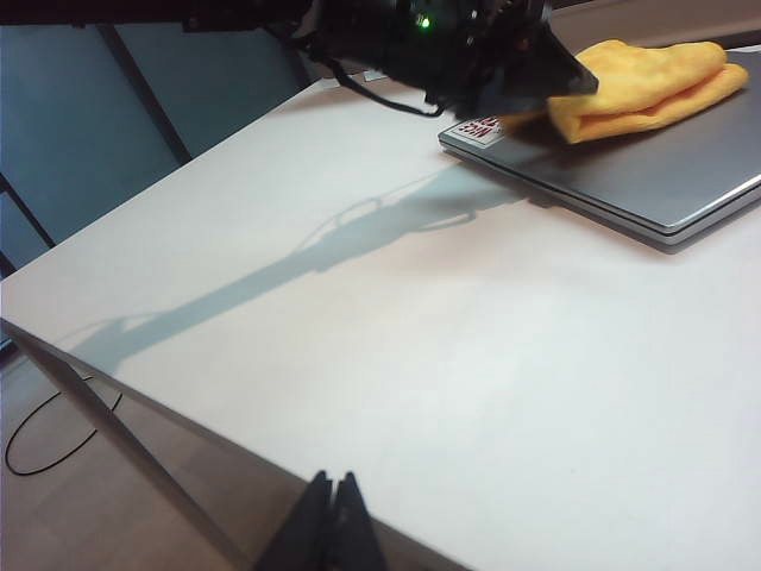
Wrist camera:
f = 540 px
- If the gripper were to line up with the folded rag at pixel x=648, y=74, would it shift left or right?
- Right.
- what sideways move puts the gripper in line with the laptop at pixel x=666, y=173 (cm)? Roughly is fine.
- Right: 19 cm.
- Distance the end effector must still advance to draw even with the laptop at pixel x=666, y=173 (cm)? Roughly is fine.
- About 28 cm.
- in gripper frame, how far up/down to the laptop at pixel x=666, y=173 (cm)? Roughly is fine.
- Down: 4 cm.
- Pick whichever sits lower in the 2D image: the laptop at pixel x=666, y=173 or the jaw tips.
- The jaw tips.
